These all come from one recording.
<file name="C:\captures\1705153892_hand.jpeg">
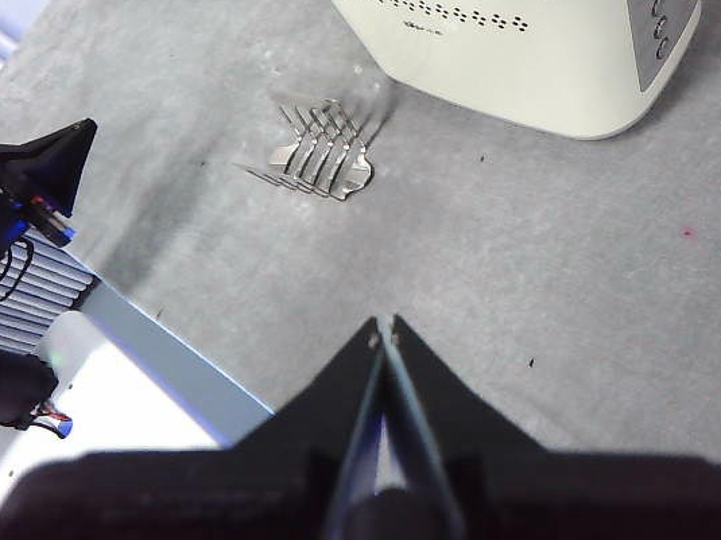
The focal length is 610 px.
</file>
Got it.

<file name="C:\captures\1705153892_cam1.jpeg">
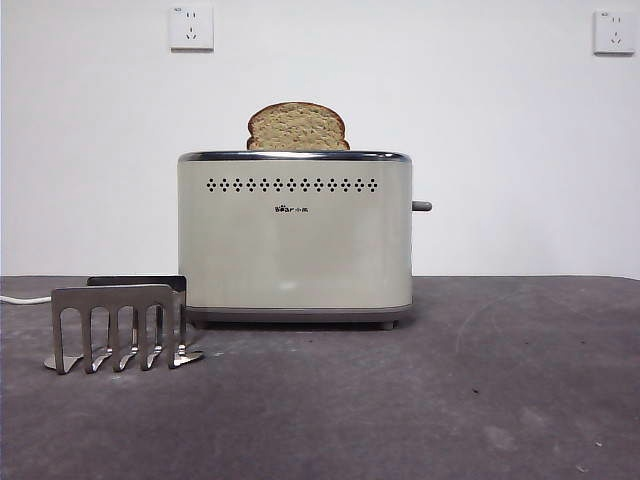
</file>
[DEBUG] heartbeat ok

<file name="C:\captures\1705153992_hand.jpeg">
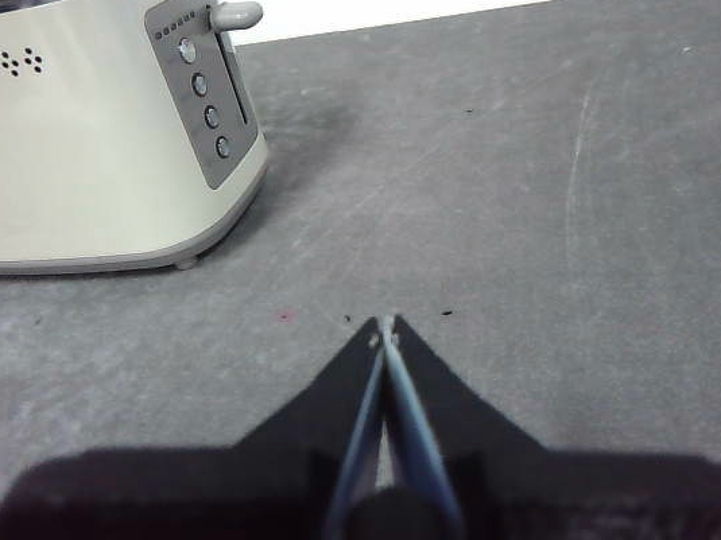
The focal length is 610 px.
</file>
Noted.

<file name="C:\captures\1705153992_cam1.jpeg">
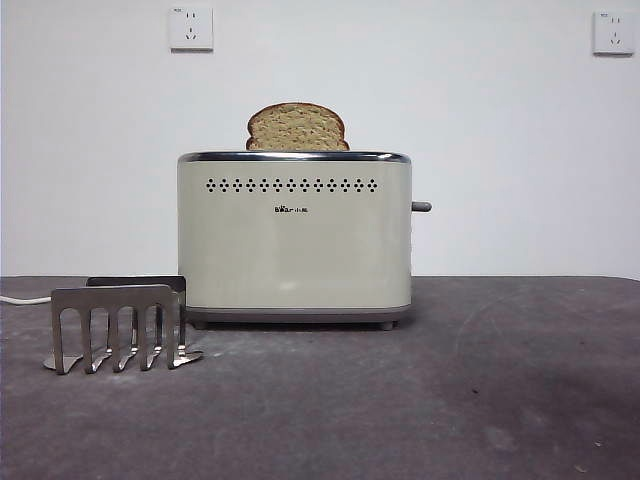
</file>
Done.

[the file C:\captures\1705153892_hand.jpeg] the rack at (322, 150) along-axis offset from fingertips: 16.9 inches
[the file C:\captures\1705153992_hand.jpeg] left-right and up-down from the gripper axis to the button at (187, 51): left: 4.4 inches; up: 1.3 inches
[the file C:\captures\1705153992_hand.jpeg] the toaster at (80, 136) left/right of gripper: left
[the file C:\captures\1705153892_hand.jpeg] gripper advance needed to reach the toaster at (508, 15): 9.6 inches
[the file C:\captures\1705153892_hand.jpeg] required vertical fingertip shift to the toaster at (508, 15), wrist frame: up: 2.1 inches
